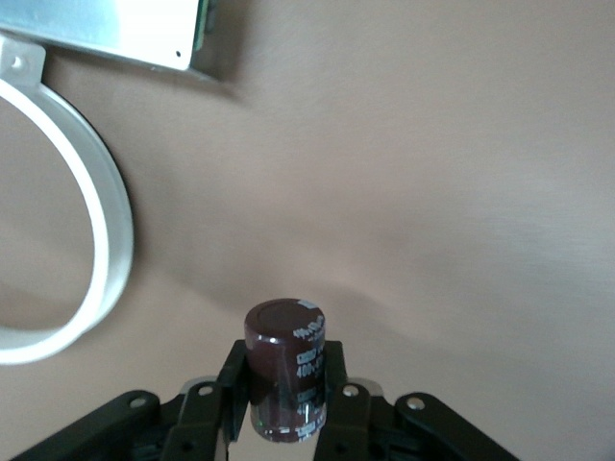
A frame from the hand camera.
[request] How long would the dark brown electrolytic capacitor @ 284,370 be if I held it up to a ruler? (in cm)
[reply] About 5.2 cm
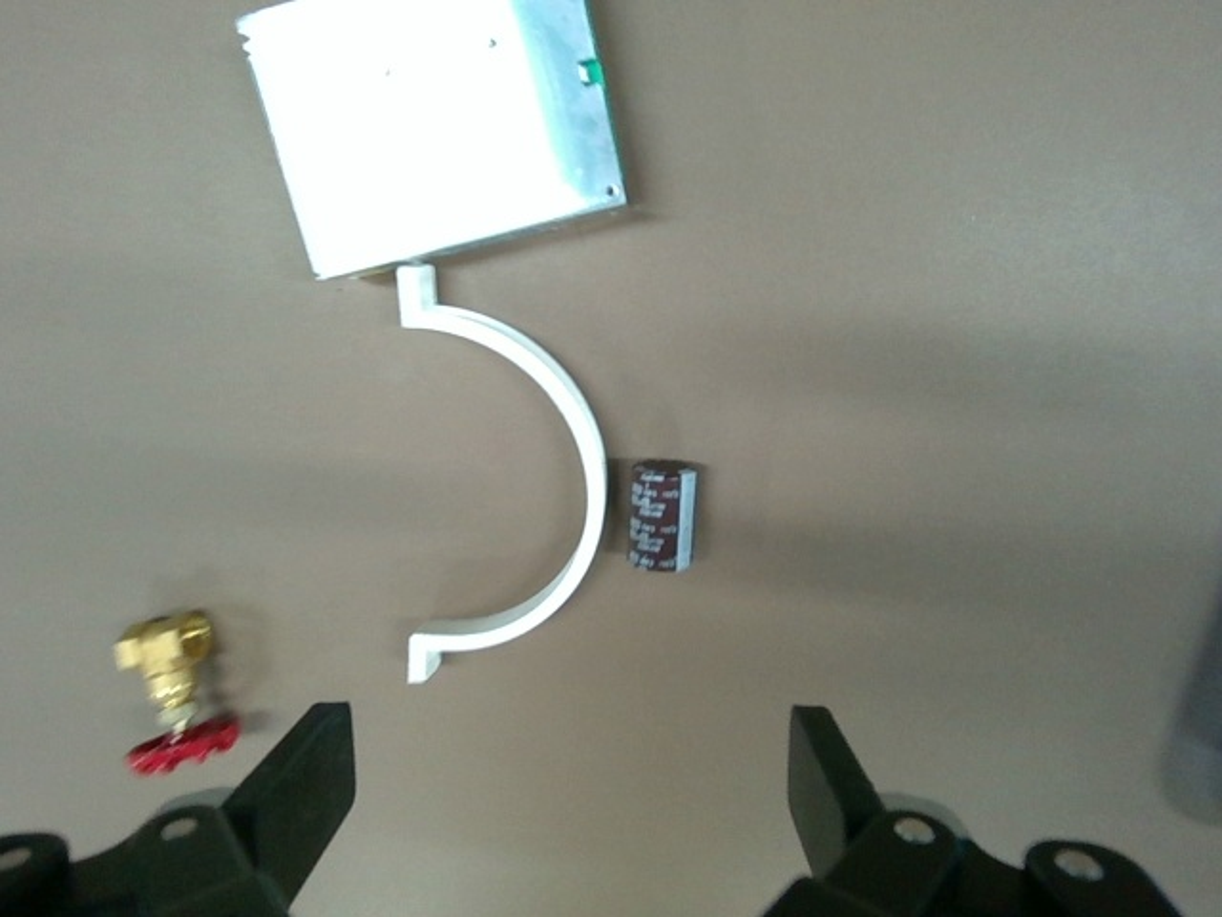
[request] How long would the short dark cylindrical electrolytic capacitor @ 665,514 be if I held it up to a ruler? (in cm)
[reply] About 5.0 cm
